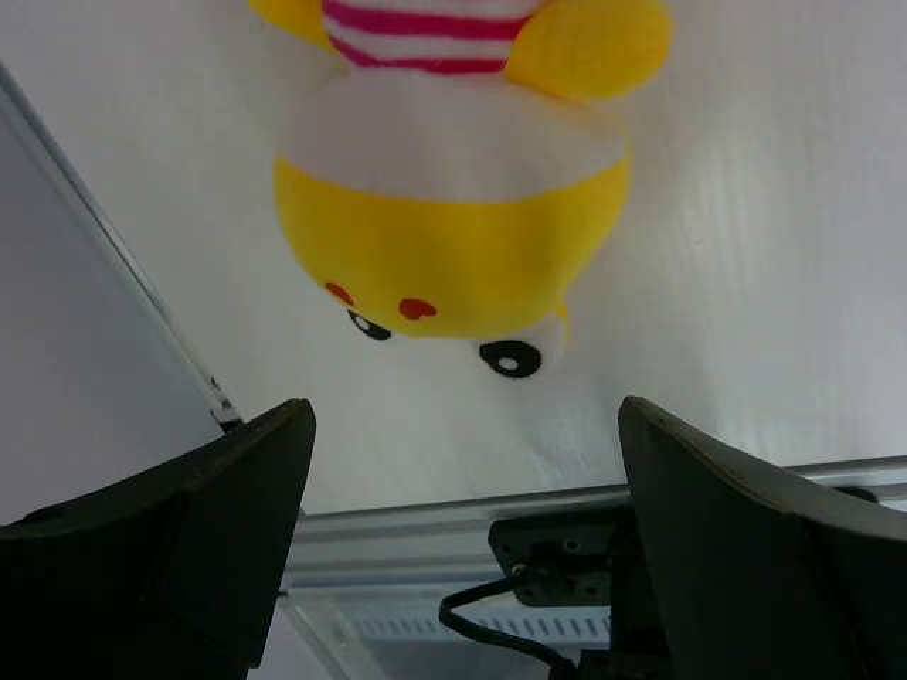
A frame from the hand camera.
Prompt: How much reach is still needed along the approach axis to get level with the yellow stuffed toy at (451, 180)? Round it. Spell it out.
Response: two inches

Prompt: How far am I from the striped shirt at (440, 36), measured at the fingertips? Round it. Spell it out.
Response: four inches

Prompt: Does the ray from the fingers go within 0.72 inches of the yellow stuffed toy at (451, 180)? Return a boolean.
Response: false

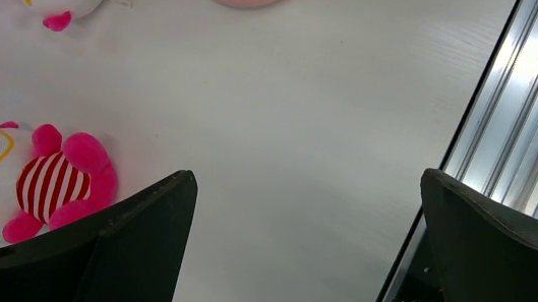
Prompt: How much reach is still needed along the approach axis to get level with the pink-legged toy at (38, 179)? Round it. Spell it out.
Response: six inches

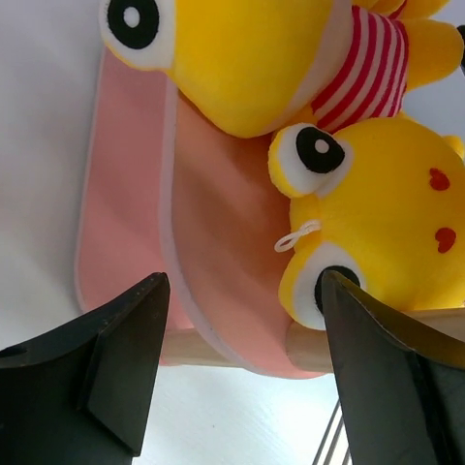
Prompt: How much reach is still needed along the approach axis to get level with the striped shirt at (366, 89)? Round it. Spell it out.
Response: four inches

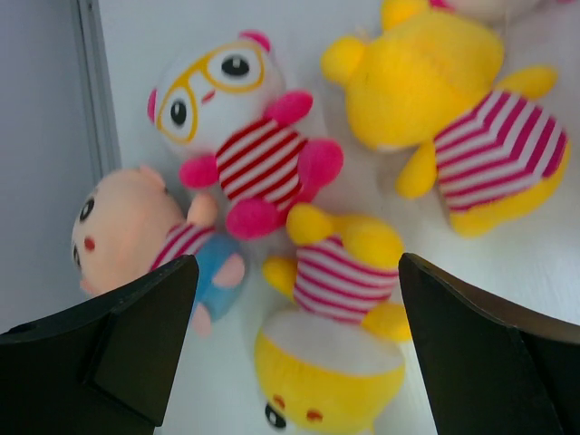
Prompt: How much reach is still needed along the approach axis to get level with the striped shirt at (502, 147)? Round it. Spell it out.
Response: four inches

